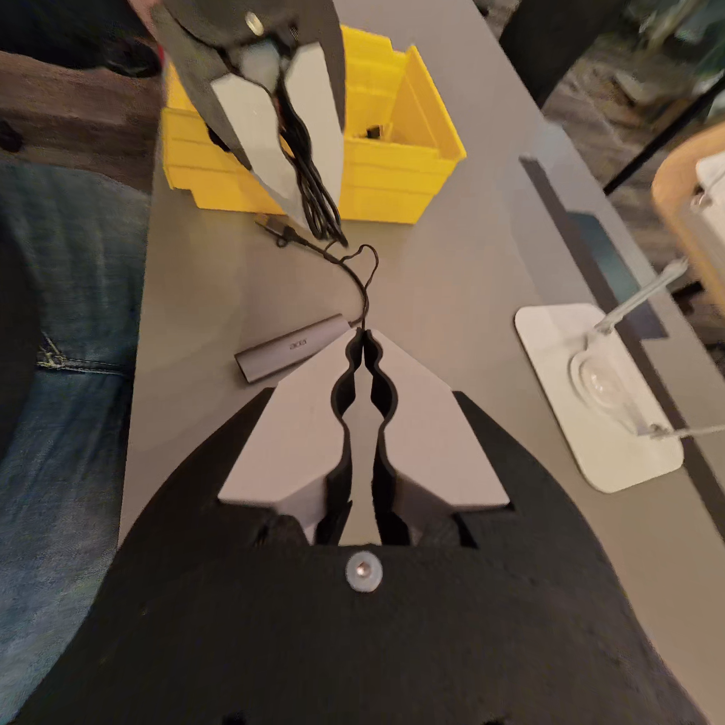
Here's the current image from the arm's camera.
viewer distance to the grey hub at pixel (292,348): 27.8 centimeters
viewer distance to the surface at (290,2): 15.3 centimeters
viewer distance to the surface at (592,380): 36.9 centimeters
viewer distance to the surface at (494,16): 294.6 centimeters
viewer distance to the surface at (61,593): 21.6 centimeters
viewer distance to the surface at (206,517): 6.1 centimeters
